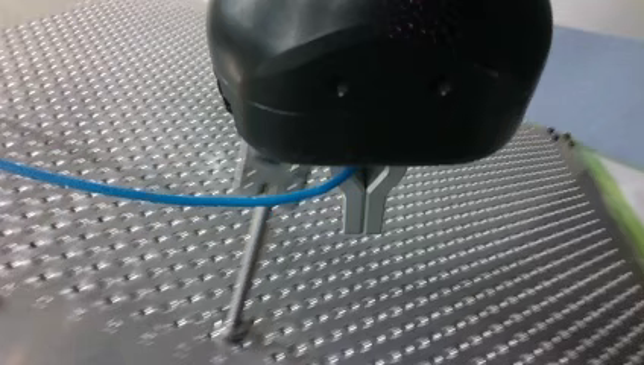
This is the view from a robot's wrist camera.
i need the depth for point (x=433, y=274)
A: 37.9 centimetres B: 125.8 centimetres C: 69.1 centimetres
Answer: A
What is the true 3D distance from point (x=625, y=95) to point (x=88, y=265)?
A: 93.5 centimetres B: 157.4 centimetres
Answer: A
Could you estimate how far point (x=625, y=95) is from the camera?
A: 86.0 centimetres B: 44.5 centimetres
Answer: A
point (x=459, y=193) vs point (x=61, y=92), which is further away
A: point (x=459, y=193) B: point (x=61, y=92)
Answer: A
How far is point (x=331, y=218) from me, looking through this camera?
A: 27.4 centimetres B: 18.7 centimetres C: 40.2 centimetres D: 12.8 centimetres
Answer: C
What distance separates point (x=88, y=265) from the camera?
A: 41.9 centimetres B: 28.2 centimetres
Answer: B
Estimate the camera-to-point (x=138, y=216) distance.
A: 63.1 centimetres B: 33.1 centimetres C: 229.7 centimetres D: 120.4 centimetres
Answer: B
